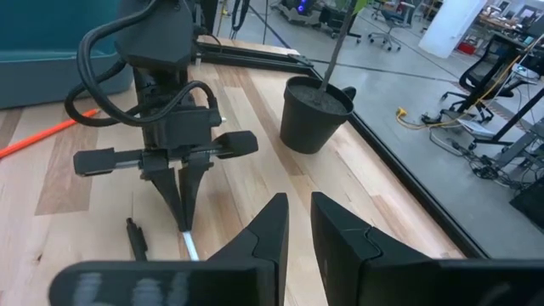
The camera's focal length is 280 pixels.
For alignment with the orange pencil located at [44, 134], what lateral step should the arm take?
From here, 12.0 in left.

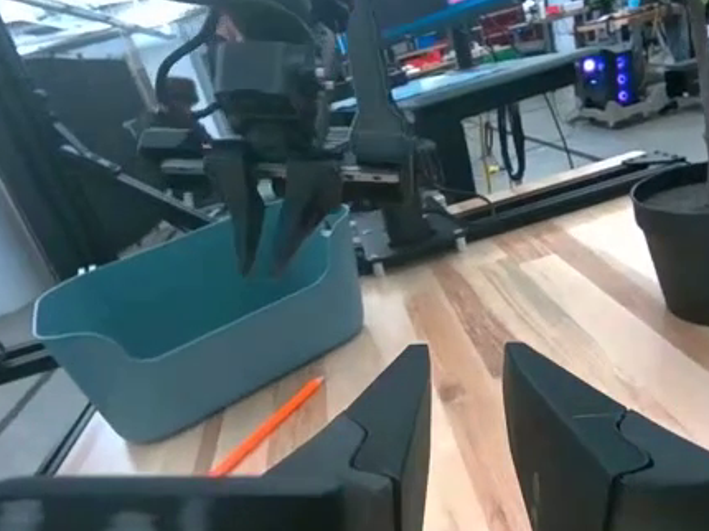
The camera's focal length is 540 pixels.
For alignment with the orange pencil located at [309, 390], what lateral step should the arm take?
From here, 4.0 in left.

